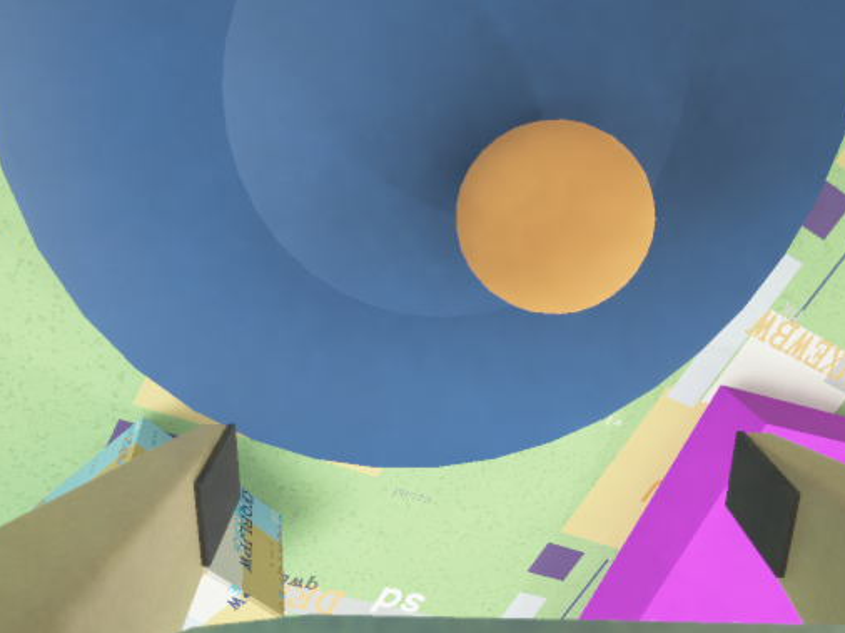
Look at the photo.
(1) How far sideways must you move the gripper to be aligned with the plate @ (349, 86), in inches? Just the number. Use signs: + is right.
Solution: -1.1
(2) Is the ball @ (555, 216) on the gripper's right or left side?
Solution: right
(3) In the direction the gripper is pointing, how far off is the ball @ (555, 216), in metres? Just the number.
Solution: 0.036
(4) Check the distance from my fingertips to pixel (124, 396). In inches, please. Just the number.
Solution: 4.6
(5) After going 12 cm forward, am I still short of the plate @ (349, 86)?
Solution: no
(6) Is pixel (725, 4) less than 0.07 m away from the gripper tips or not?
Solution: no
